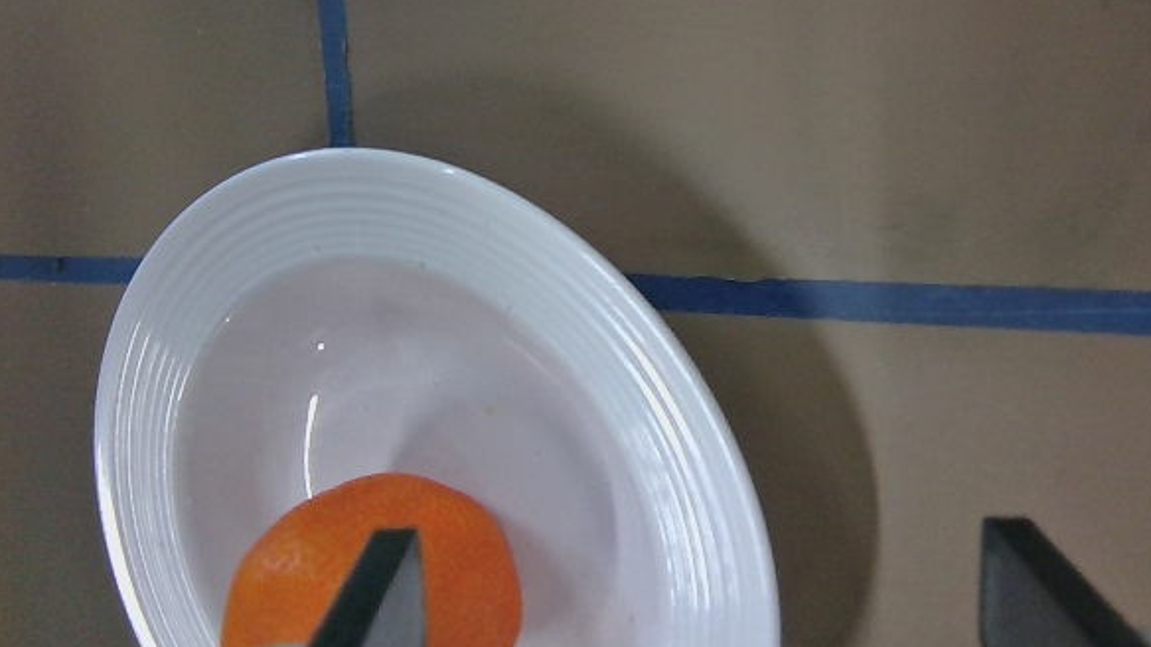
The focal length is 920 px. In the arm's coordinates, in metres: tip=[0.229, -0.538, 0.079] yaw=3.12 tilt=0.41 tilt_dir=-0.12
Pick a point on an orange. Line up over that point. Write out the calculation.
Orange: pixel (289, 580)
Spot straight below the gripper: (801, 415)
Offset right in the picture ~ -0.110 m
Offset up in the picture ~ -0.035 m
Picture right, in the arm's axes = (cos(yaw), sin(yaw)) = (cos(3.12), sin(3.12)) = (-1.000, 0.022)
Picture up, in the arm's axes = (-sin(yaw), cos(yaw)) = (-0.022, -1.000)
Move = offset right * picture right + offset up * picture up = -0.110 * (-1.000, 0.022) + (-0.035) * (-0.022, -1.000) = (0.111, 0.033) m
Target = tip + move = (0.229, -0.538) + (0.111, 0.033) = (0.340, -0.505) m
Length of the move = sqrt(0.111**2 + 0.033**2) = 0.116 m
Lined up already (within 0.02 m)? 0.116 >= 0.02, so no
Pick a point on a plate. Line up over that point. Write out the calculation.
Plate: pixel (354, 310)
Spot straight below the gripper: (801, 415)
Offset right in the picture ~ -0.125 m
Offset up in the picture ~ 0.022 m
Picture right, in the arm's axes = (cos(yaw), sin(yaw)) = (cos(3.12), sin(3.12)) = (-1.000, 0.022)
Picture up, in the arm's axes = (-sin(yaw), cos(yaw)) = (-0.022, -1.000)
Move = offset right * picture right + offset up * picture up = -0.125 * (-1.000, 0.022) + 0.022 * (-0.022, -1.000) = (0.125, -0.025) m
Target = tip + move = (0.229, -0.538) + (0.125, -0.025) = (0.354, -0.563) m
Length of the move = sqrt(0.125**2 + (-0.025)**2) = 0.127 m
Lined up already (within 0.02 m)? 0.127 >= 0.02, so no
